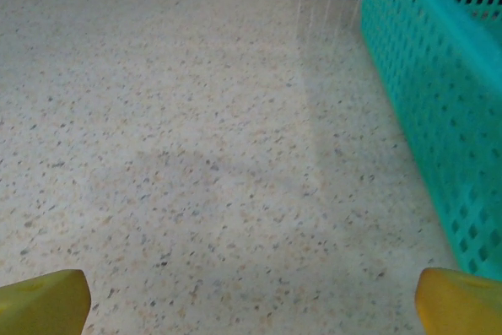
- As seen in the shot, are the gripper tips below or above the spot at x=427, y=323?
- Above
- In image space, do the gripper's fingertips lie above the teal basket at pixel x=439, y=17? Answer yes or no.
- No
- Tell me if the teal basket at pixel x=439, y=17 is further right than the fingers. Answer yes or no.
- Yes
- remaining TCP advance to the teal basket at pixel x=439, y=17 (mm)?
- 91 mm
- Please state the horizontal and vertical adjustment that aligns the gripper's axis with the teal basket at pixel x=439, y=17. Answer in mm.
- Right 84 mm, up 67 mm
